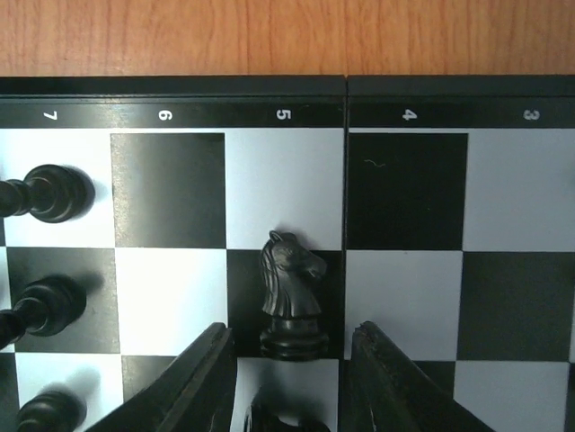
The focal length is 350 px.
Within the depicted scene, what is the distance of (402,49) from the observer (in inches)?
4.12

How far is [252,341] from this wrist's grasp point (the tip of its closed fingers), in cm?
1.2

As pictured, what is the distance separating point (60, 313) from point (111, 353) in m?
0.018

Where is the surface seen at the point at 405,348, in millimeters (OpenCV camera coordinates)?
(33, 37, 98)

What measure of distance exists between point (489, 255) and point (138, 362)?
10.3 centimetres

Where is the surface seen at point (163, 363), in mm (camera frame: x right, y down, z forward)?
(-36, 43, 101)

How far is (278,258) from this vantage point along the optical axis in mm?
90

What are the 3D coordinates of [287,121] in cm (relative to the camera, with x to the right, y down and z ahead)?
(0.0, -2.5, 9.3)

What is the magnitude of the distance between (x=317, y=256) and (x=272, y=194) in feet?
0.067

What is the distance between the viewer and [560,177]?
92 millimetres

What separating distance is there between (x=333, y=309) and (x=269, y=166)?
4.3 centimetres

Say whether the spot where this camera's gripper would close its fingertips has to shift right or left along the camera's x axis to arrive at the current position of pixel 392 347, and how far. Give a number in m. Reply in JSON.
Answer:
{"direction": "right", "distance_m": 0.020}

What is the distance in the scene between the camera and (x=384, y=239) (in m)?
0.095

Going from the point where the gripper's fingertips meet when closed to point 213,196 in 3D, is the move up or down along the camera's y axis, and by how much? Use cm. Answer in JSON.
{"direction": "up", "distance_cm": 3.9}

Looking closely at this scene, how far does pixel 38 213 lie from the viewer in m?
0.090

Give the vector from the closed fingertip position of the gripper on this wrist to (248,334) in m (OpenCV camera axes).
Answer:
(-0.012, 0.000, 0.004)

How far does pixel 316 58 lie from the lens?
0.347ft

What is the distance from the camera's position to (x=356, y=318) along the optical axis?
0.098 meters

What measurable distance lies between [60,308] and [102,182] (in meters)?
0.036

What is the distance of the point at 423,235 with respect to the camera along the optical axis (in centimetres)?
9.5

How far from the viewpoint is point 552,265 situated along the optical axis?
9.5 cm
